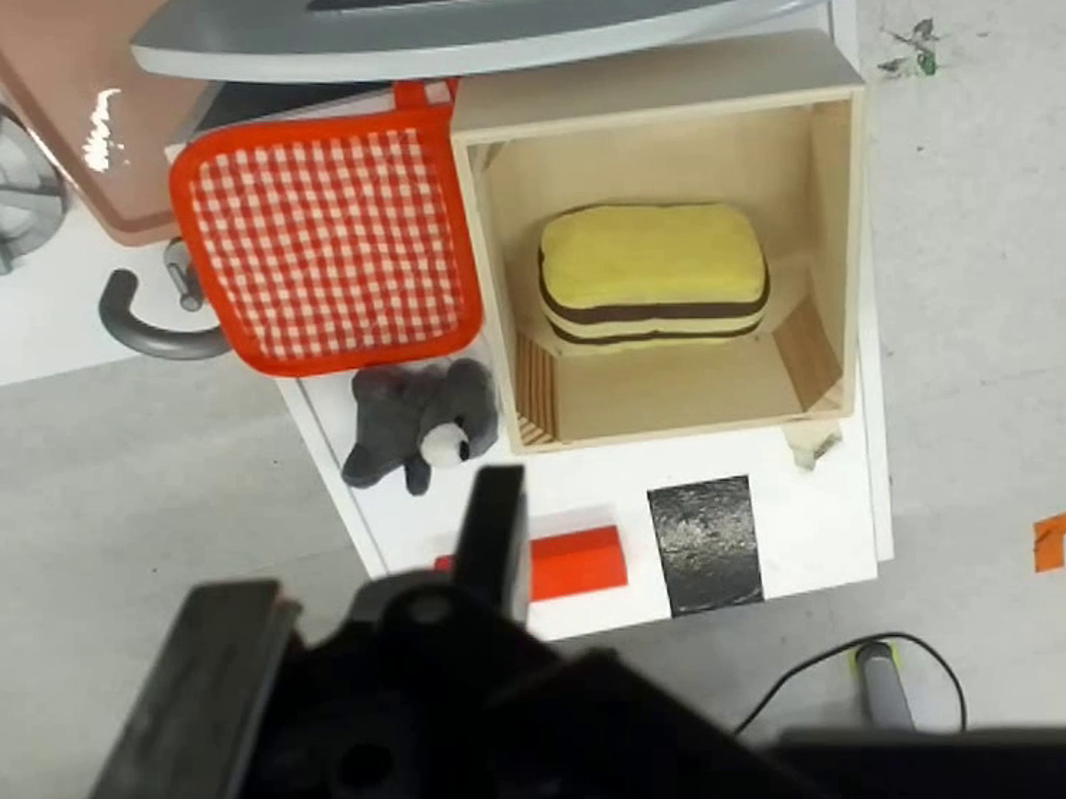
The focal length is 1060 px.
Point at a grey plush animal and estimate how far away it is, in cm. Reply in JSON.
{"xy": [422, 406], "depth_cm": 43.7}
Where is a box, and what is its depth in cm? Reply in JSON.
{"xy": [723, 140], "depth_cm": 39.5}
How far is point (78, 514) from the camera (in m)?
1.532
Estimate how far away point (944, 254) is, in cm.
137.4
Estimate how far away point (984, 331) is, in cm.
145.2
